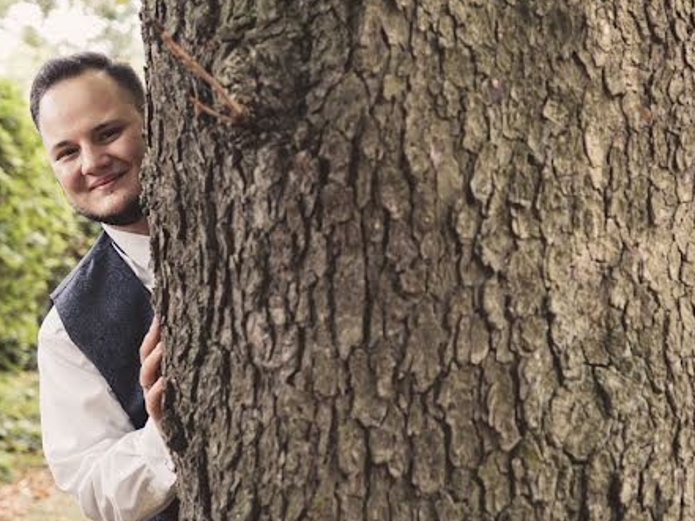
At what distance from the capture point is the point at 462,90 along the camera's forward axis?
4.04ft

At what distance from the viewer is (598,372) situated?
1255mm

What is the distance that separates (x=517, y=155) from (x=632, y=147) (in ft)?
0.64

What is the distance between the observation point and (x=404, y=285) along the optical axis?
1242 millimetres

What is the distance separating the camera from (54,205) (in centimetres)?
788

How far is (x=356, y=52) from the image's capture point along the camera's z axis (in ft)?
4.05

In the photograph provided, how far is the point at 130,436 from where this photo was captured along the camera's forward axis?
202cm

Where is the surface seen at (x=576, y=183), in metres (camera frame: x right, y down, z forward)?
(0.34, -0.12, 1.25)

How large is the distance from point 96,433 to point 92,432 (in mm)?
12

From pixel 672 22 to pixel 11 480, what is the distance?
690 cm

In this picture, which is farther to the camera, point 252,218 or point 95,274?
point 95,274

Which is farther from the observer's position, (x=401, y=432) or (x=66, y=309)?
(x=66, y=309)

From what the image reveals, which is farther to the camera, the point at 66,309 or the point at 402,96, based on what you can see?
the point at 66,309

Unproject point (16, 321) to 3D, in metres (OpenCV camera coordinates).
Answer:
(-2.79, 0.51, 7.56)

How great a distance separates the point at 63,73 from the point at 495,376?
161cm

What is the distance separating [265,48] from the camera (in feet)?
4.14

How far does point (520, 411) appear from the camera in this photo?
124cm

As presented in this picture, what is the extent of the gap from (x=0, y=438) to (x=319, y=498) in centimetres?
690

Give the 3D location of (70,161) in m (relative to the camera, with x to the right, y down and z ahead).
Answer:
(-0.72, -0.26, 2.28)

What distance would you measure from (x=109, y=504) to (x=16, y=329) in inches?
239

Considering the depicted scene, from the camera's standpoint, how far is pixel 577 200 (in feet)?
4.10
